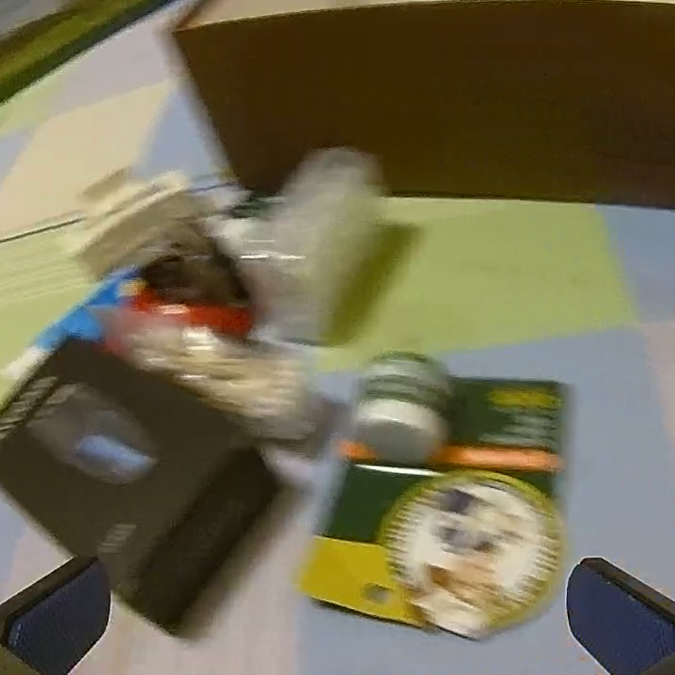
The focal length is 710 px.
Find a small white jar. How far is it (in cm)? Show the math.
Pixel: (402, 402)
Opposite edges: (391, 462), (416, 355)
Apparent size = √((416 - 391)² + (462 - 355)²) = 110 px
Physical size ≈ 4.4 cm
Depth = focal length · physical size / apparent size = 710 · 4.4 / 110 = 28.4 cm
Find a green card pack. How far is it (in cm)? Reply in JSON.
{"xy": [447, 502], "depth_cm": 26.6}
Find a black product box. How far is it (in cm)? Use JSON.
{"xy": [127, 471], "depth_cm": 25.7}
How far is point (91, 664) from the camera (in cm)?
26.0
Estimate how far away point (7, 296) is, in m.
0.431
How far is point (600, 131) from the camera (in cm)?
30.7
